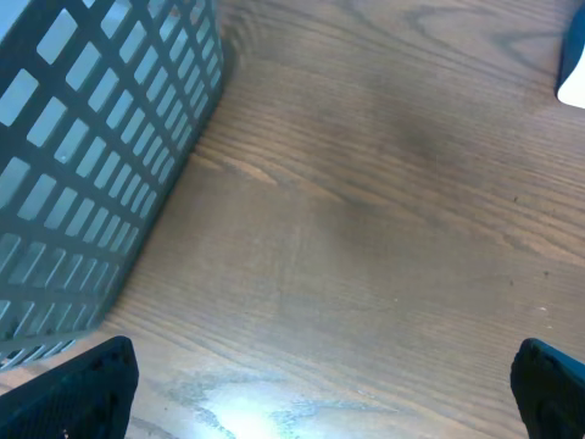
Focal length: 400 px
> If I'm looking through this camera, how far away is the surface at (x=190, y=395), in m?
Roughly 0.375 m
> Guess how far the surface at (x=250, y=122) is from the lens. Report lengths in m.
Roughly 0.445 m
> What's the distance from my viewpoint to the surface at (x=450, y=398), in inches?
Roughly 14.1 in
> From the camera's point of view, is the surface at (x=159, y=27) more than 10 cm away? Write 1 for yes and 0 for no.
1
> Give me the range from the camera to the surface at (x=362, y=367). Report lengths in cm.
Roughly 37.0 cm
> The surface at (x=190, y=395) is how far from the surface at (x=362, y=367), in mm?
Roughly 163 mm
